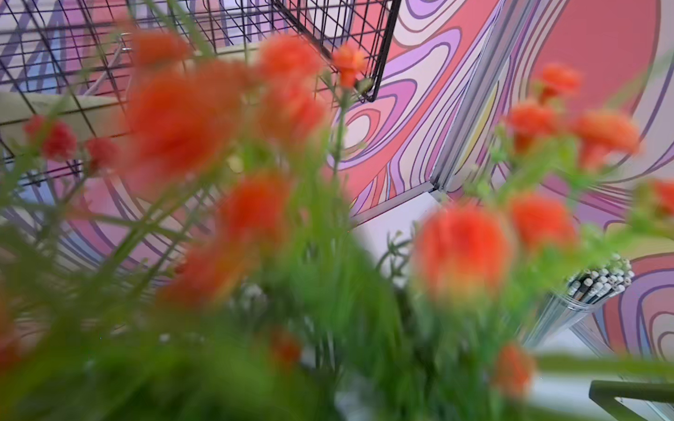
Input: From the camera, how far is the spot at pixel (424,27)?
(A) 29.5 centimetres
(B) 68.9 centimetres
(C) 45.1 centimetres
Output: C
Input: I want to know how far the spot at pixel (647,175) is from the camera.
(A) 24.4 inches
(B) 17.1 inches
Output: B
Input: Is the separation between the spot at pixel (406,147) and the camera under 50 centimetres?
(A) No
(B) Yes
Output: A
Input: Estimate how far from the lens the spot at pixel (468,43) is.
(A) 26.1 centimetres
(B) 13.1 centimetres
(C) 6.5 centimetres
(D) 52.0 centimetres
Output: D
